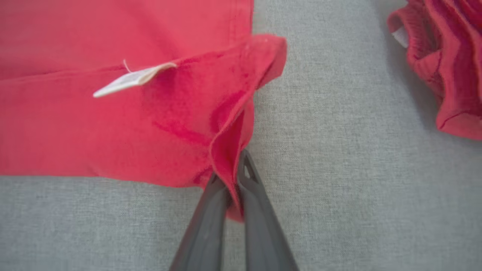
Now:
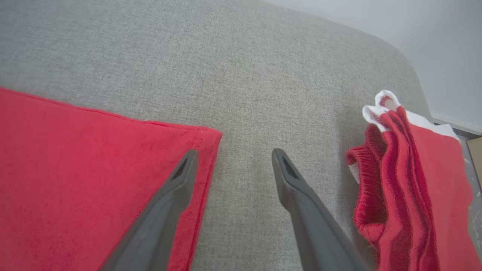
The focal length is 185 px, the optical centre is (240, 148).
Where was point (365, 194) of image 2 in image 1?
[415, 37]
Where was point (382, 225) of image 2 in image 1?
[439, 50]
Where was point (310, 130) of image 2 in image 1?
[345, 9]
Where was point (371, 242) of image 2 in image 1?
[431, 76]
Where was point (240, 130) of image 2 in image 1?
[277, 17]
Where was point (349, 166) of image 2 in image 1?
[393, 34]
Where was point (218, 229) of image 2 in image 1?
[275, 92]
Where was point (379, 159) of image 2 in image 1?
[422, 4]
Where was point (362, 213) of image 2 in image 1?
[416, 53]
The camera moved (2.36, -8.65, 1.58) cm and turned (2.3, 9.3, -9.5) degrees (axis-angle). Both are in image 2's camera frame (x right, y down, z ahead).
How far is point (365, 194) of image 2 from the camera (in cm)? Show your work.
Match in image 1: (415, 37)
Lens distortion: too large to triangulate
Estimated depth ≈ 13.1 cm
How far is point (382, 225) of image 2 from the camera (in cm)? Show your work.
Match in image 1: (439, 50)
Lens distortion: too large to triangulate
Estimated depth ≈ 11.6 cm
